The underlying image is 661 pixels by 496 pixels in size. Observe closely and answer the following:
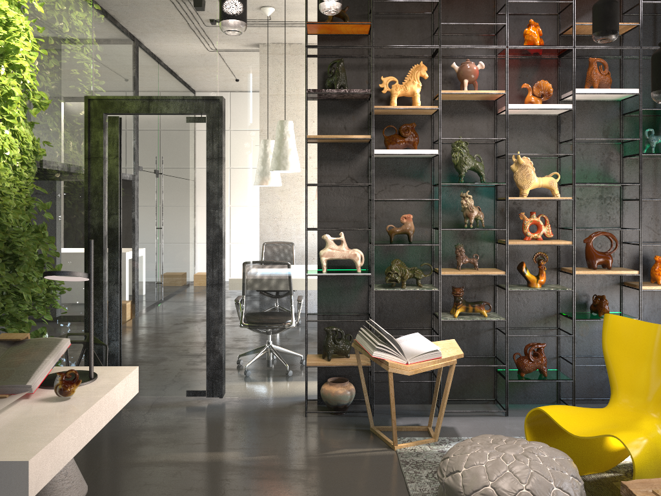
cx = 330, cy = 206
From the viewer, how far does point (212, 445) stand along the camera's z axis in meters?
3.73

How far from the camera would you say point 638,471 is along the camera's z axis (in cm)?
272

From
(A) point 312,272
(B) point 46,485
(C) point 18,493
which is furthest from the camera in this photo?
(A) point 312,272

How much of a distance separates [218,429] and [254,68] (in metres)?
2.72

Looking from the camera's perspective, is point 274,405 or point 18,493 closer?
point 18,493

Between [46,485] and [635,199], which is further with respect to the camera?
[635,199]

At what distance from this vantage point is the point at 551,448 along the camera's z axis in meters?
2.82

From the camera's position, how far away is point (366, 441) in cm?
379

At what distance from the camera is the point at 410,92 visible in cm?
431

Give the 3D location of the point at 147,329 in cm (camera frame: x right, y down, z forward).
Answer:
(-146, 98, 456)

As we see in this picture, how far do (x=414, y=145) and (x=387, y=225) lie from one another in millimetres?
665

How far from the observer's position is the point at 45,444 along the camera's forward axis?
178cm

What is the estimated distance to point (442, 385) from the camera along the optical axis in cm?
450

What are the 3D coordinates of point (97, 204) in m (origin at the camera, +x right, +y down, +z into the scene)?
(-1.84, -0.02, 4.53)

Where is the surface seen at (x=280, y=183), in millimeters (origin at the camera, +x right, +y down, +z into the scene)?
(-398, -182, 4545)

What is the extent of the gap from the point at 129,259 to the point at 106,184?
0.63m

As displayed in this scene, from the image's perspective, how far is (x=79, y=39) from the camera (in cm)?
453

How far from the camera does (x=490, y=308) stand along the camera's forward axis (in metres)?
4.34

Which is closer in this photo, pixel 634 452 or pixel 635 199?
pixel 634 452

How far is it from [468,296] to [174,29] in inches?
124

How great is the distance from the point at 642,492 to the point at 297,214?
287 cm

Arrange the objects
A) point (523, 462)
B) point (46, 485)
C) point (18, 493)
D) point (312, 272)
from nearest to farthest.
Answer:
point (18, 493) → point (523, 462) → point (46, 485) → point (312, 272)

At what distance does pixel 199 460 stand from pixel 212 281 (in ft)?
4.64
